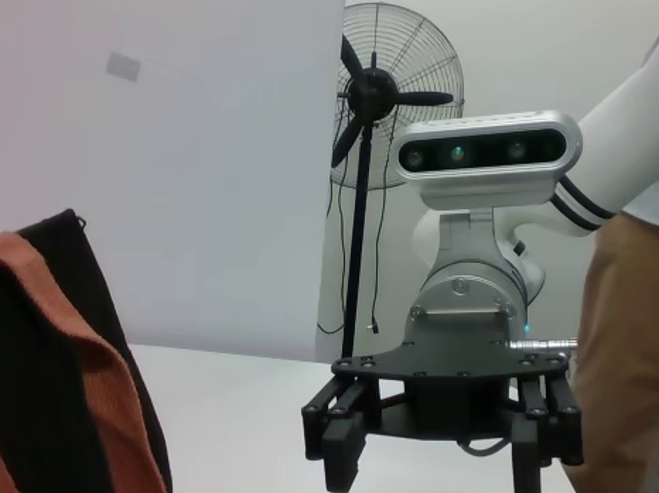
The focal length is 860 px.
Please report the distance between the lens and the spot at pixel (159, 116).
A) 142.2 centimetres B) 84.6 centimetres
B

What depth would a depth sensor at the camera report for the spot at pixel (200, 141)?
A) 173.1 centimetres B) 85.0 centimetres C) 41.7 centimetres
B

Depth to the spot at pixel (286, 254), please.
A) 20.0 centimetres B) 182.0 centimetres C) 41.7 centimetres D) 87.1 centimetres
D

Say the depth of the spot at pixel (642, 43).
A) 381.7 centimetres B) 217.0 centimetres
B

The spot at pixel (488, 478) — depth?
A) 62.3 centimetres B) 29.8 centimetres
A

which one closer to camera, the spot at pixel (607, 382) or the spot at pixel (9, 125)?
A) the spot at pixel (9, 125) B) the spot at pixel (607, 382)
A

